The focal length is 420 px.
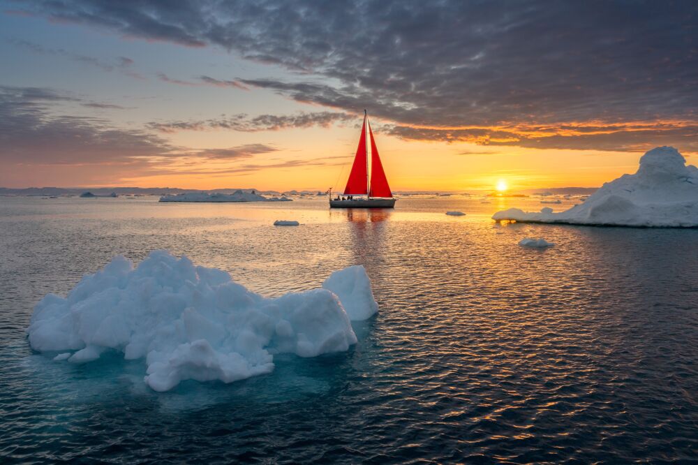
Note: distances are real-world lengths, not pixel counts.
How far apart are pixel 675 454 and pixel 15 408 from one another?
14.3 metres

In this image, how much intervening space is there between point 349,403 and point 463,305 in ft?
34.4

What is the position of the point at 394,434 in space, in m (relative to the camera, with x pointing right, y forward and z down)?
(0.96, 8.94, 4.25)

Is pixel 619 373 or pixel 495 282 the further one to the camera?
pixel 495 282

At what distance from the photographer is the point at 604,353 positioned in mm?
13414

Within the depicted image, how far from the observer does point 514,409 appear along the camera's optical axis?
32.7ft

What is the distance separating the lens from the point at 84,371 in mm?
12422

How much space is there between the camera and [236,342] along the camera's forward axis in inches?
510

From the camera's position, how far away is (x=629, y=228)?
2239 inches

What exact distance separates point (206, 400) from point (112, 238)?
44.6 meters

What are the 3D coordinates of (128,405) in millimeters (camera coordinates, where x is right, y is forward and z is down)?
(-5349, 10281, 4183)

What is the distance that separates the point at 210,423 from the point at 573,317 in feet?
48.1

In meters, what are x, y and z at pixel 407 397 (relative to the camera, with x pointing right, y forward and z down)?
(1.47, 10.57, 4.11)

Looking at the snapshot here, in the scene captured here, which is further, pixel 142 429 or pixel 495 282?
pixel 495 282

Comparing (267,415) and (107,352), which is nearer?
(267,415)

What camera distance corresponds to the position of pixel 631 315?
1762 cm

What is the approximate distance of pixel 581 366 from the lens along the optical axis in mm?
12422

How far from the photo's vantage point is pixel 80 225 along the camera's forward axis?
66.7 m

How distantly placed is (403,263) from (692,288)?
55.0ft

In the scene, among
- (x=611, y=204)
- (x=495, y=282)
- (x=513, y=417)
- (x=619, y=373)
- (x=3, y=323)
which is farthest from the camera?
(x=611, y=204)

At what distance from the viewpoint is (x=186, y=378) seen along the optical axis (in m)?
11.8

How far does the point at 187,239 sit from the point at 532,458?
45.9m

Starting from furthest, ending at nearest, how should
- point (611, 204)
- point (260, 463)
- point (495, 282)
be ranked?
1. point (611, 204)
2. point (495, 282)
3. point (260, 463)
